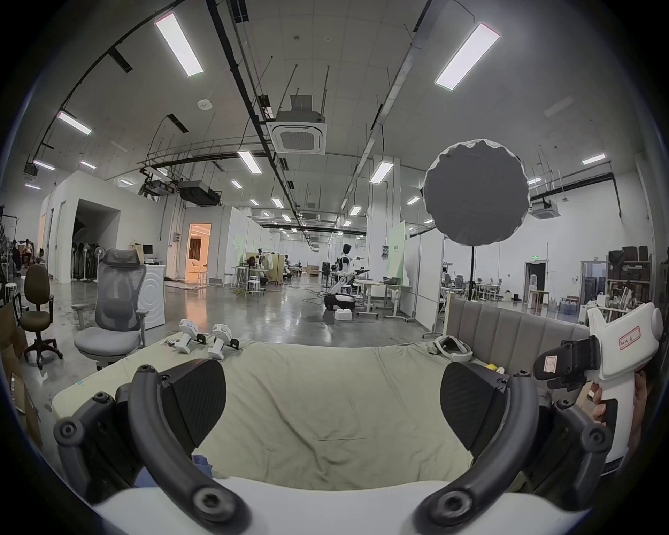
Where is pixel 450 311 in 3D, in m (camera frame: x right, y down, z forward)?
(0.868, 0.322, 1.310)

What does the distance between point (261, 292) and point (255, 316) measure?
2.396 meters

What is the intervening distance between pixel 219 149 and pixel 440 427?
26.155 ft

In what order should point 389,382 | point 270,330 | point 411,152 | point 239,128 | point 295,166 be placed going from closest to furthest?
point 389,382
point 270,330
point 239,128
point 411,152
point 295,166

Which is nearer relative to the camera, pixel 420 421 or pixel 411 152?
pixel 420 421

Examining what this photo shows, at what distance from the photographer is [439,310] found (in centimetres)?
287.3

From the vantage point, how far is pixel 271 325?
9.953ft

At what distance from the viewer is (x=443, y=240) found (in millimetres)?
2752

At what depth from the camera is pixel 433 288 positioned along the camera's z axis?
2.991 m

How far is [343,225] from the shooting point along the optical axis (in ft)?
26.189

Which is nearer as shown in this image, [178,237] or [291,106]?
[291,106]

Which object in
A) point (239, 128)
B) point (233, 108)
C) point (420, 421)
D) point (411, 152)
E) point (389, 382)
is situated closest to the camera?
point (420, 421)

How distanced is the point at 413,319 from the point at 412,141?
531.2 cm

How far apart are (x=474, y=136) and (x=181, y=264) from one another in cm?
1074.5

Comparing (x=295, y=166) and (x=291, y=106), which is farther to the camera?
(x=295, y=166)

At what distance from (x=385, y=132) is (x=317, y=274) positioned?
553.4 cm

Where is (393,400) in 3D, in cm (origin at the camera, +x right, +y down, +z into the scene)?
(23.8, 53.3, 66.5)

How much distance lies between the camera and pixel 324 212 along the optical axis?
807.7 cm

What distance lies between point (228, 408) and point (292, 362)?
0.473 metres

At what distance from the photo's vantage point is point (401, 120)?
427.3 centimetres

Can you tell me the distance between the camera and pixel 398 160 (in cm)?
626.3

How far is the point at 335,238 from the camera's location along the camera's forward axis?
7.669 m

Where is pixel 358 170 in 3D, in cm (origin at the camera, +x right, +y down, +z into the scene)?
(76.5, -318.5, 588.5)
